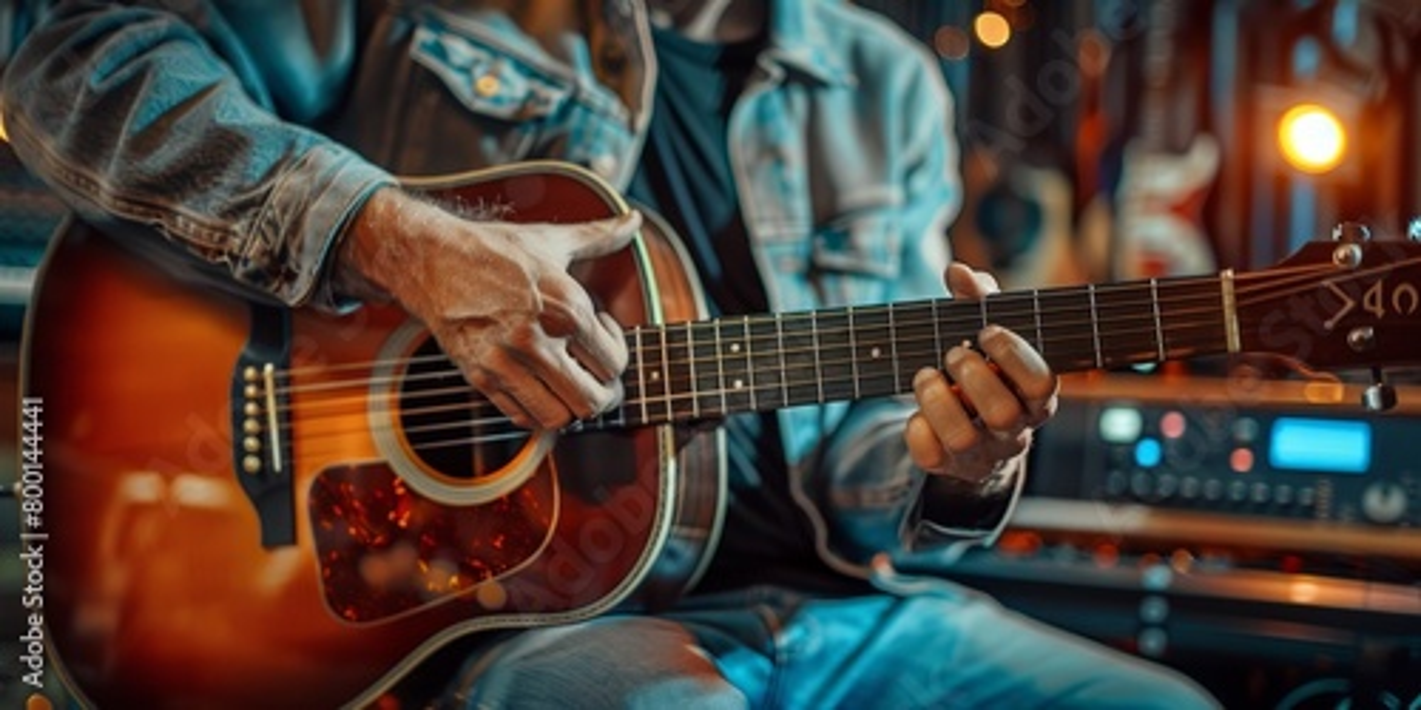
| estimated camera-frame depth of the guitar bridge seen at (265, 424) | 173 cm |
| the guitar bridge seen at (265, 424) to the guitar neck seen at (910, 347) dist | 45 cm |
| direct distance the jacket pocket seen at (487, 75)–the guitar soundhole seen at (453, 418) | 25 cm |
